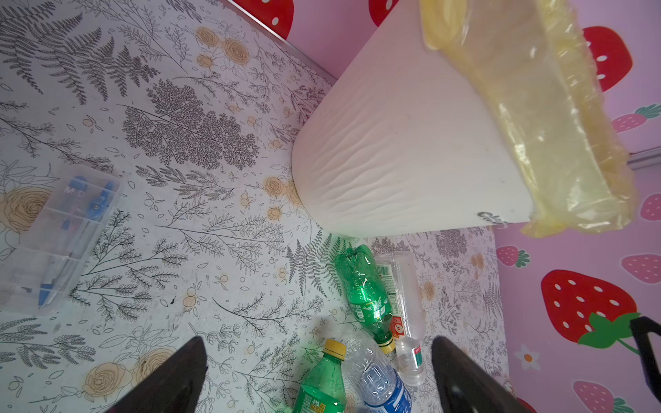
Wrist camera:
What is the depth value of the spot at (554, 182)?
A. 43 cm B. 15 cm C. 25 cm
B. 15 cm
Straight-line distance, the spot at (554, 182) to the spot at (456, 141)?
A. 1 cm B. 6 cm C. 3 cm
B. 6 cm
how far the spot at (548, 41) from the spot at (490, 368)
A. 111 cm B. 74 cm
B. 74 cm
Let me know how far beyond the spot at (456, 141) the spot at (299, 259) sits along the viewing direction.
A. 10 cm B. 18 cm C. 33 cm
B. 18 cm
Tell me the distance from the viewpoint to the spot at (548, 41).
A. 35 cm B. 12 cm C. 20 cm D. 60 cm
B. 12 cm
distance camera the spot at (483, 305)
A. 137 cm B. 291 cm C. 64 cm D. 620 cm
C. 64 cm
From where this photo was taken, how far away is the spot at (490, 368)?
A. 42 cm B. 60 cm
B. 60 cm
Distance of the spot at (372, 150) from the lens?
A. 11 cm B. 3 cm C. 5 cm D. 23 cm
D. 23 cm
